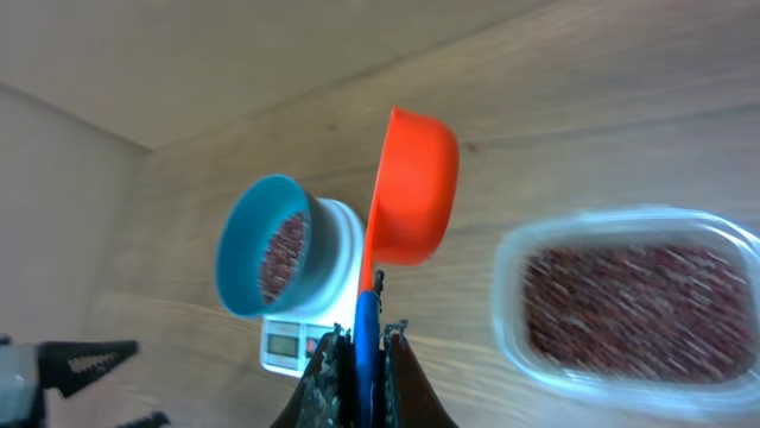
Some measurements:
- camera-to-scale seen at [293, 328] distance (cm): 48
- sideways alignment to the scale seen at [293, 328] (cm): 11 to the left
